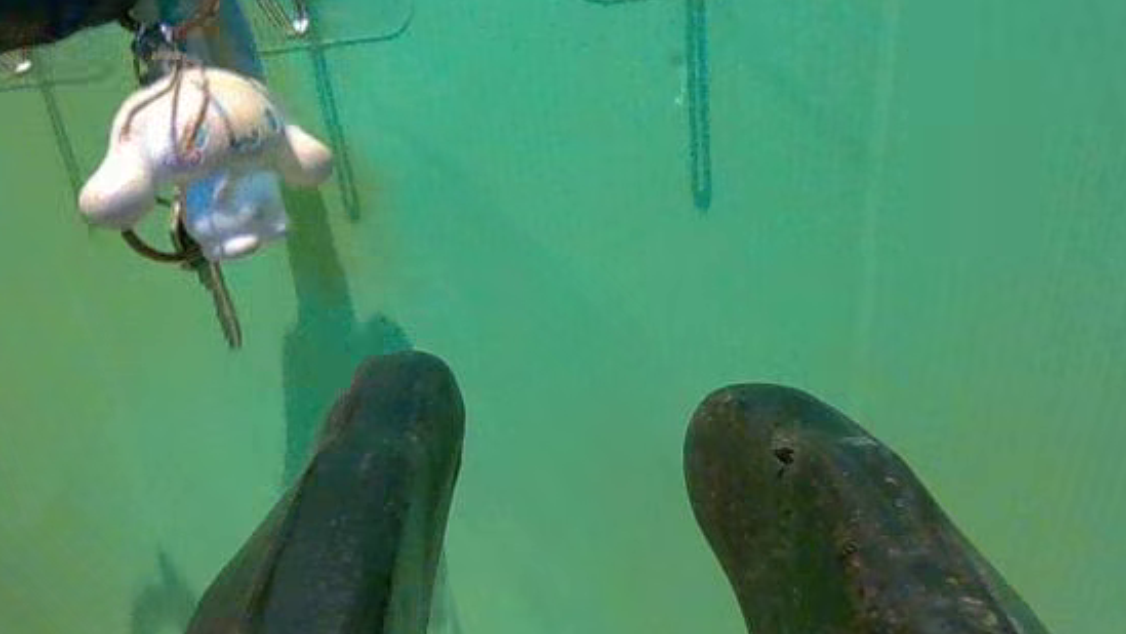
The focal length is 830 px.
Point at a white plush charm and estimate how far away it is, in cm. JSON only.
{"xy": [208, 130], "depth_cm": 16.0}
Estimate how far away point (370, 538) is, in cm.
6.4
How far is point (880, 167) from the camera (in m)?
0.167
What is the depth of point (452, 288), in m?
0.212
